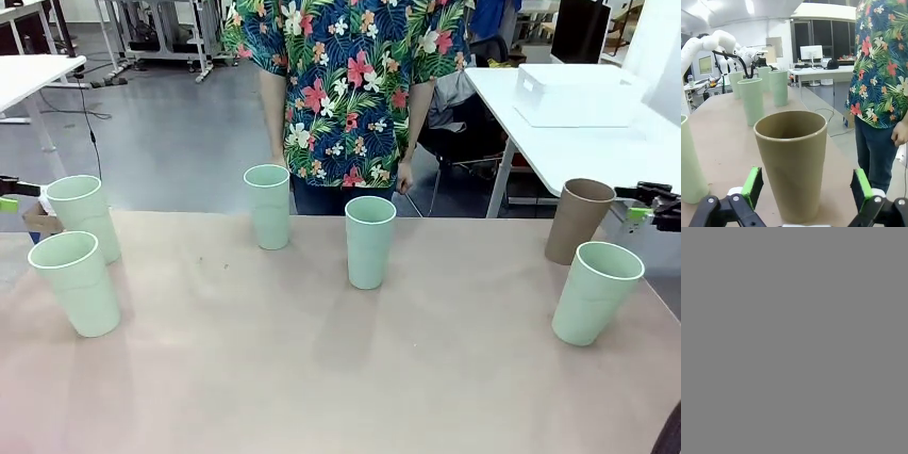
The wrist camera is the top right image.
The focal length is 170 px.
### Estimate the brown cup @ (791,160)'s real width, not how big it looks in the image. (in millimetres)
My estimate is 72 millimetres.

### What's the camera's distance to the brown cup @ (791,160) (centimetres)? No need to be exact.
That's 17 centimetres.

